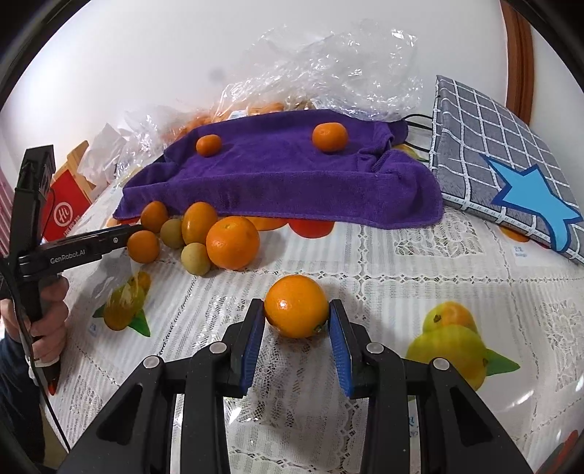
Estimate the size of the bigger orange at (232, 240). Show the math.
Actual size ≈ 3.8 cm
Edge pixels: (232, 216), (232, 269)
Size in the image = 269 − 216 = 53 px
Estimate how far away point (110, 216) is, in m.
0.270
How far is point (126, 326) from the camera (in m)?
0.136
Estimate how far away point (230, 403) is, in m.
0.096
